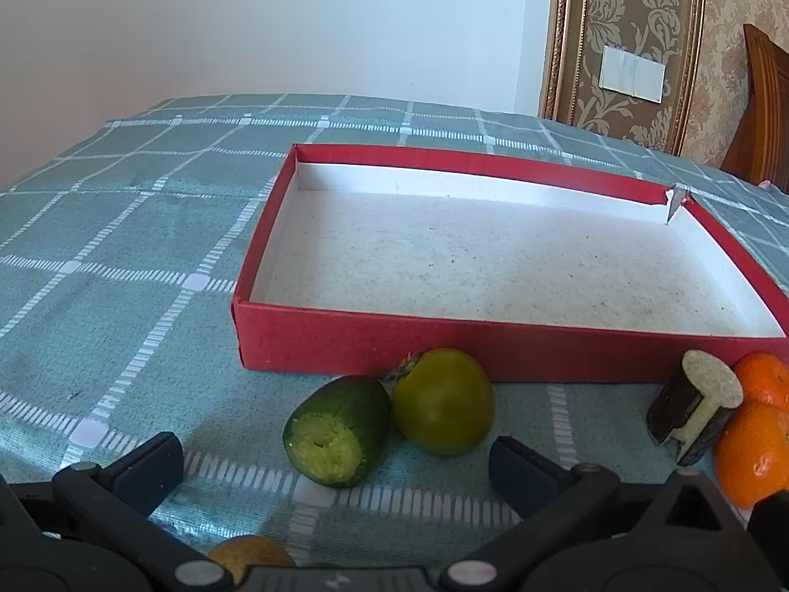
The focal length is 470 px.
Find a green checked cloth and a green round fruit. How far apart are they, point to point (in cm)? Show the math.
Green checked cloth: at (66, 327), depth ≈ 20.5 cm
Green round fruit: at (444, 400), depth ≈ 14.1 cm
Gap across the image ≈ 17.0 cm
Depth gap = 20.5 - 14.1 = 6.4 cm
Distance = √(gap across the image² + depth gap²) = √(17.0² + 6.4²) = 18.2 cm
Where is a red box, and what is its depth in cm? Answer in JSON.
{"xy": [385, 253], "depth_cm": 25.2}
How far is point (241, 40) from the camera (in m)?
0.700
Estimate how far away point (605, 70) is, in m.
0.683
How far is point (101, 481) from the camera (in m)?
0.095
